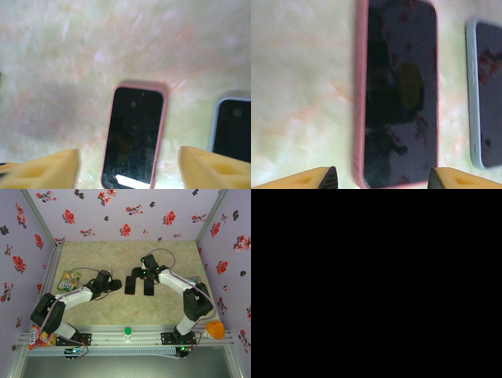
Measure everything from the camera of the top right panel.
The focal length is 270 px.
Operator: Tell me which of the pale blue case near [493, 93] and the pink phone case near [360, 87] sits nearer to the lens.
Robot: the pink phone case
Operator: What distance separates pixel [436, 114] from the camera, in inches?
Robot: approx. 8.6 inches
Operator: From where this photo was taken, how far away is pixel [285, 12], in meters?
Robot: approx. 0.164 meters
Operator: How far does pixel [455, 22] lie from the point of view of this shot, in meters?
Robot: approx. 0.258 meters
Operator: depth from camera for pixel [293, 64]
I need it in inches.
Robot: approx. 6.5 inches
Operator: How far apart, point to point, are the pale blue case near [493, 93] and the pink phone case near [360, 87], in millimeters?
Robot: approx. 153 millimeters
